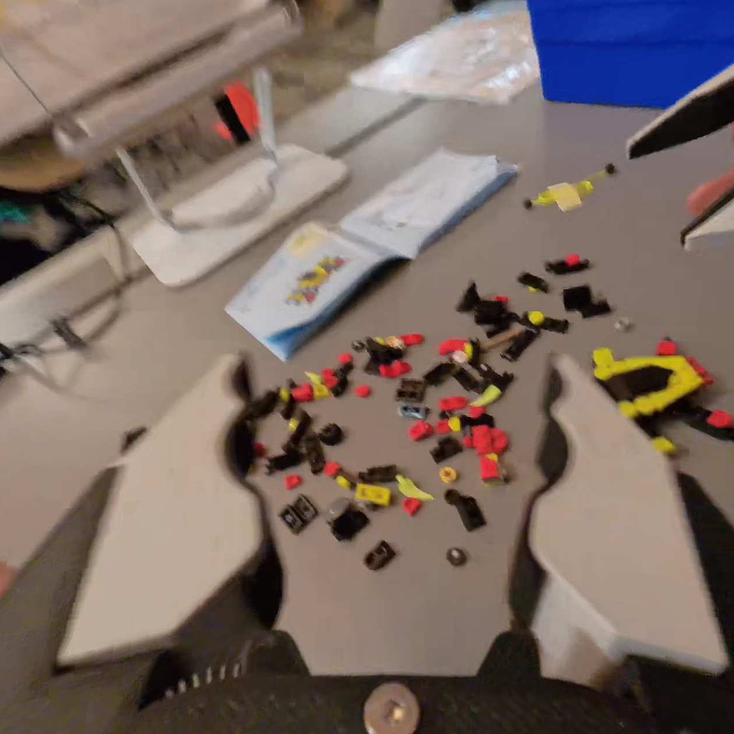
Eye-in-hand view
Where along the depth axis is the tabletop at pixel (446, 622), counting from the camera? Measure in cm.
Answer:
18.9 centimetres.
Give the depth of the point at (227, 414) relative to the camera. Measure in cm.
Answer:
10.4 centimetres.
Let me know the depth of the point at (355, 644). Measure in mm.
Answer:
196 millimetres.
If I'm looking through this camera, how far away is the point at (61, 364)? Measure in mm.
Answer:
443 millimetres.
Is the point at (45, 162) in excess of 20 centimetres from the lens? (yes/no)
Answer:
Yes.
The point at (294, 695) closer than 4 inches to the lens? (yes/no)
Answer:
Yes.
